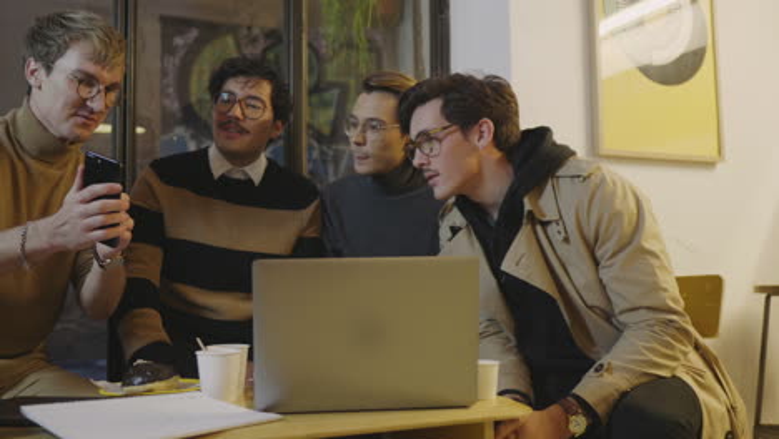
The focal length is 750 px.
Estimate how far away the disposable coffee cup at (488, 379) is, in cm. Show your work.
Endpoints: (487, 359), (486, 400)
Physical size ≈ 6.7 cm
Apparent size = √((487 − 486)² + (400 − 359)²) = 41 px
Distance = focal length × physical size ÷ apparent size = 750 × 6.7 ÷ 41 = 122.6 cm
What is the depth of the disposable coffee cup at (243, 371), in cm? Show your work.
Endpoints: (209, 345), (244, 393)
Physical size ≈ 10.4 cm
Apparent size = √((244 − 209)² + (393 − 345)²) = 59 px
Distance = focal length × physical size ÷ apparent size = 750 × 10.4 ÷ 59 = 132.2 cm
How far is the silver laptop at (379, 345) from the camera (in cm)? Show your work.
Endpoints: (252, 335), (479, 335)
Physical size ≈ 33.7 cm
Apparent size = 479 − 252 = 227 px
Distance = focal length × physical size ÷ apparent size = 750 × 33.7 ÷ 227 = 111.3 cm
